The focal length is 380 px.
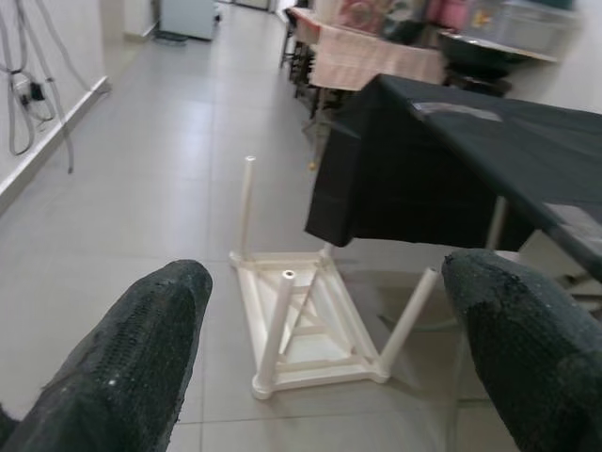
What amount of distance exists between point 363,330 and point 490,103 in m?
0.716

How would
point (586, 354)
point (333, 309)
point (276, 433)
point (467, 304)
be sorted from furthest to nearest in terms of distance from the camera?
point (333, 309), point (276, 433), point (467, 304), point (586, 354)

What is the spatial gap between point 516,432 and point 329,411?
1.005 m

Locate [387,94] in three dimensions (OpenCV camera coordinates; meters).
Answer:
(0.199, -0.319, 0.928)

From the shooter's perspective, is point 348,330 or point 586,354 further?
point 348,330

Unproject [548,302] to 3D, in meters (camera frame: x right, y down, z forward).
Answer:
(0.044, 0.014, 0.069)

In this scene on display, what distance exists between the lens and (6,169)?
1337 millimetres

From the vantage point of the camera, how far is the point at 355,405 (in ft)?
3.314

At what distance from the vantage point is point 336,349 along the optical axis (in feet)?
3.629

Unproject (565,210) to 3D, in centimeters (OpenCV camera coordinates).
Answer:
(33.7, -2.1, 49.4)

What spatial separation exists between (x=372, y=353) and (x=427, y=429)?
0.767 ft

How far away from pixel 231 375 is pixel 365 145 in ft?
2.281

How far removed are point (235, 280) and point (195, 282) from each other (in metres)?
1.218

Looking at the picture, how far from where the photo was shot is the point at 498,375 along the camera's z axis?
0.246 feet

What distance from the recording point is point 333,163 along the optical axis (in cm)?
108.7

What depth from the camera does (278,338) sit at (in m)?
0.848

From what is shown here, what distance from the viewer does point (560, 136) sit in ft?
2.851

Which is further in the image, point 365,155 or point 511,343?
point 365,155

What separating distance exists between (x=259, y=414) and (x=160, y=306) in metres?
0.979

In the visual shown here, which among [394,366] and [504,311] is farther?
[394,366]

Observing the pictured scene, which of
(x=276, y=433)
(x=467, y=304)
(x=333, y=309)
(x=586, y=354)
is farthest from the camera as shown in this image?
(x=333, y=309)

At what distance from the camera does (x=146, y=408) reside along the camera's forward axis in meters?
0.065

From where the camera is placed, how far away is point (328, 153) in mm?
1089
